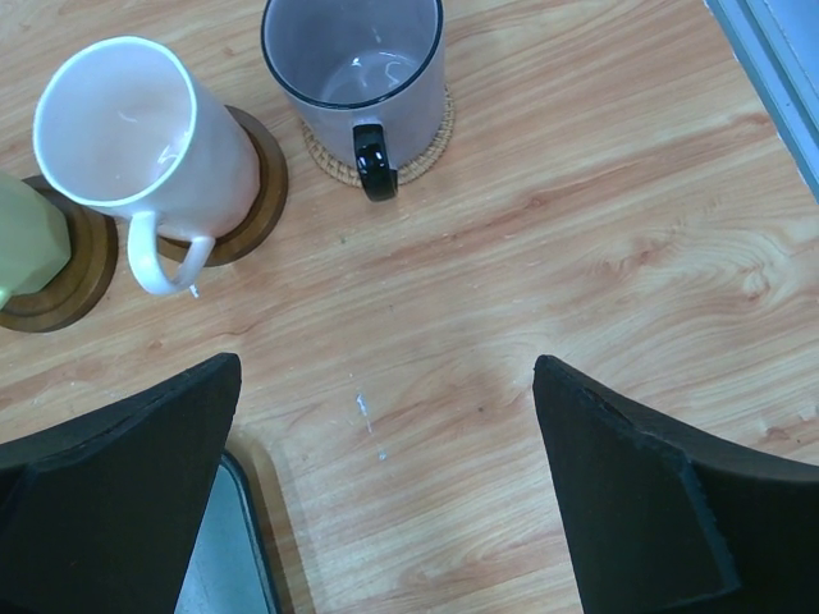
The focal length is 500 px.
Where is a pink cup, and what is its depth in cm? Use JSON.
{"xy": [135, 129], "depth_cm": 29.0}
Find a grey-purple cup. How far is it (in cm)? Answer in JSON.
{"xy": [355, 51], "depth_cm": 30.6}
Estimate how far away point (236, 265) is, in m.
0.326
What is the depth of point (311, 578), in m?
0.291
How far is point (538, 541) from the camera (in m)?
0.278
